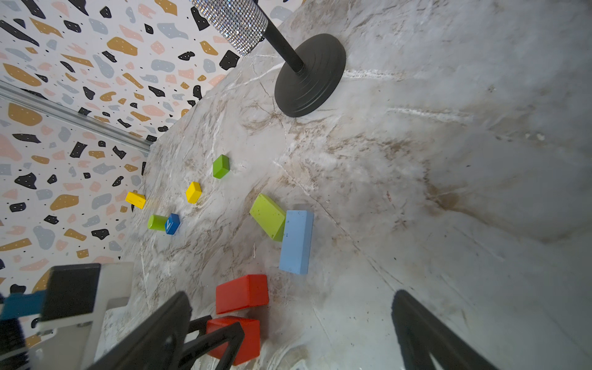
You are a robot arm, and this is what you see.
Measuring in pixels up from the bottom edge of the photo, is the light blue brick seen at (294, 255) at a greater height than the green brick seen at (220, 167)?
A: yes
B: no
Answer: B
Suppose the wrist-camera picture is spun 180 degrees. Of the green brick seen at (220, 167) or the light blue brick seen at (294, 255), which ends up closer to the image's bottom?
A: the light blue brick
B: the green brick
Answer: B
